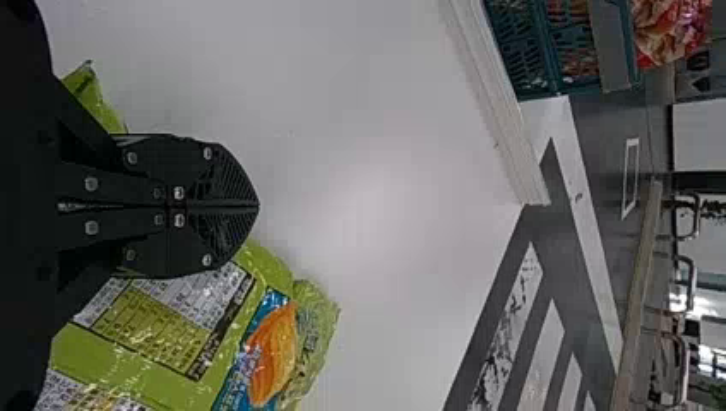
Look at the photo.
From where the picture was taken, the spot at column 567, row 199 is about 323.2 cm away.
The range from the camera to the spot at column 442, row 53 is 42.7 cm.
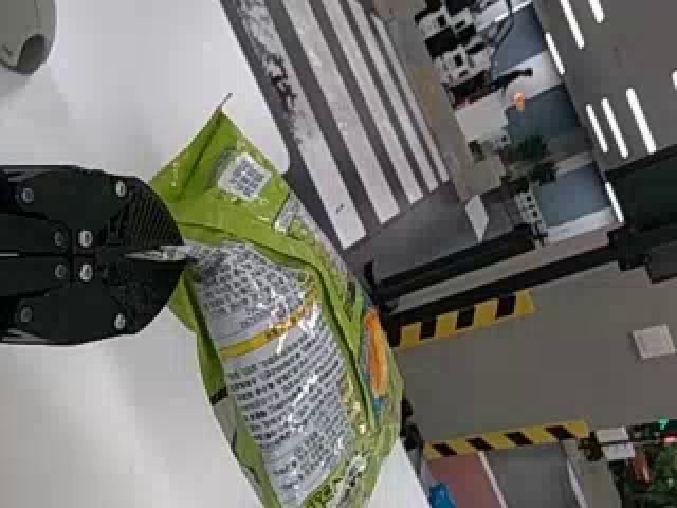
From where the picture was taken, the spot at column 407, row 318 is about 145.4 cm away.
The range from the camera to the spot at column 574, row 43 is 961.8 cm.
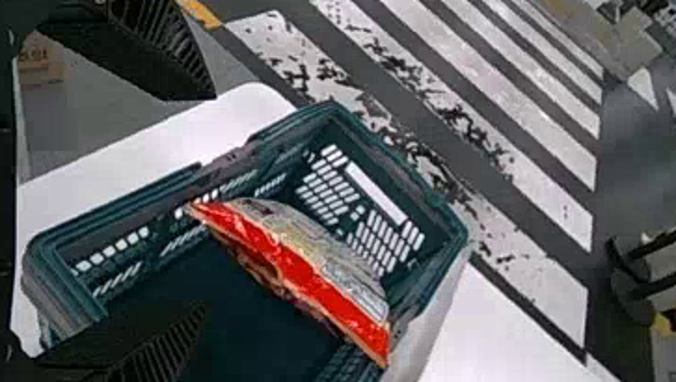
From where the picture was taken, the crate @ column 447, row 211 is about 40.0 cm away.
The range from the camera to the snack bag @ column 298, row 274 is 28.4 cm.
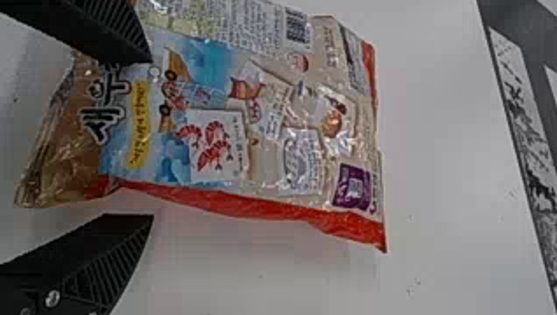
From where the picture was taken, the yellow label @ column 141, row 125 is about 17.7 cm away.
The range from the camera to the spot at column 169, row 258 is 20.9 cm.
